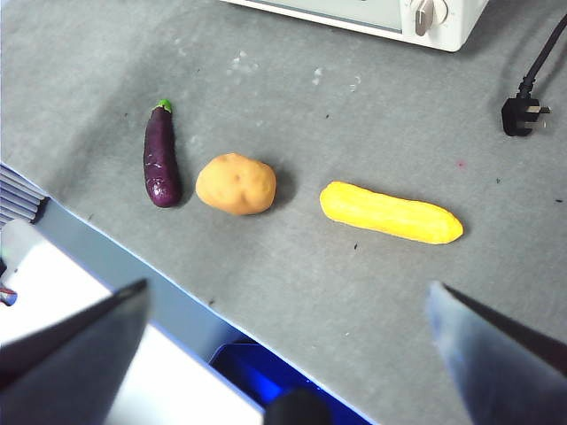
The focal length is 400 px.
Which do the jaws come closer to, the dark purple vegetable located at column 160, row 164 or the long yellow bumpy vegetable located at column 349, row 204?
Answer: long yellow bumpy vegetable
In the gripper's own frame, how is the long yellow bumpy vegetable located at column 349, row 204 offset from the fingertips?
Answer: 5.7 cm right, then 5.8 cm down, then 24.0 cm forward
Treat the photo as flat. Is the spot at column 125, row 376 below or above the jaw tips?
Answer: below
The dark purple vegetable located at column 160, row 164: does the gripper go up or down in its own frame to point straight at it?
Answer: down
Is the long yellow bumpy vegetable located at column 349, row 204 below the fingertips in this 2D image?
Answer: no
